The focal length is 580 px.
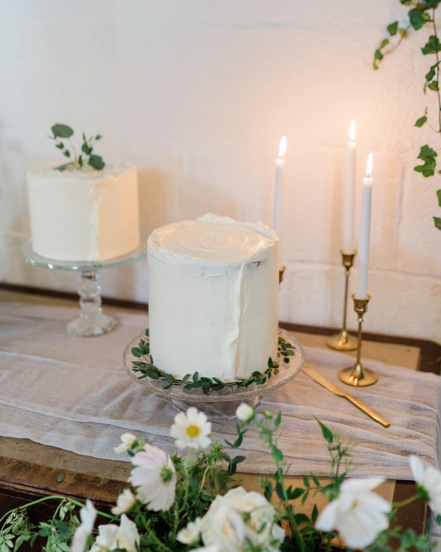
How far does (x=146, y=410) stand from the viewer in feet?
2.72

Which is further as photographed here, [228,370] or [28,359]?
[28,359]

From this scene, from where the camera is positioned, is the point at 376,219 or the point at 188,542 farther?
the point at 376,219

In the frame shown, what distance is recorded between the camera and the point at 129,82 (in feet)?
3.60

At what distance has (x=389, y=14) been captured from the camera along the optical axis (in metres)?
0.93

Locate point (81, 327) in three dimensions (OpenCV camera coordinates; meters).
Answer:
(-0.26, 0.10, 1.10)

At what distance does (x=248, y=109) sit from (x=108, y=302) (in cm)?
50

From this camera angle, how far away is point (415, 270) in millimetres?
1050

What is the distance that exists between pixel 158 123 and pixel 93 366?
48 cm

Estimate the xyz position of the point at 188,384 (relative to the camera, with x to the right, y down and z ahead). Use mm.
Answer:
(-41, 140, 748)

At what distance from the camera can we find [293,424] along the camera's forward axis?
0.80 metres

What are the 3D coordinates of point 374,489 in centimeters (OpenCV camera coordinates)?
(18, 25, 69)

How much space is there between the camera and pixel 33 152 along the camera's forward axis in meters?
1.21

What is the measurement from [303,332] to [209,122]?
43 centimetres

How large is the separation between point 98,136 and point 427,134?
1.82 feet

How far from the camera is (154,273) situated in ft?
2.50

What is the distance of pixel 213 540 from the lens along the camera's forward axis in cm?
49

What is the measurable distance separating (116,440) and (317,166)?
0.59 m

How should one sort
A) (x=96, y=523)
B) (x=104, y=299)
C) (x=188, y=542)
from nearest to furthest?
1. (x=188, y=542)
2. (x=96, y=523)
3. (x=104, y=299)

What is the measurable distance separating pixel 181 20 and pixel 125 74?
0.15 metres

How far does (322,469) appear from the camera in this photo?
0.71 m

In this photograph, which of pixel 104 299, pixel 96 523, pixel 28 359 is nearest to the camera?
pixel 96 523
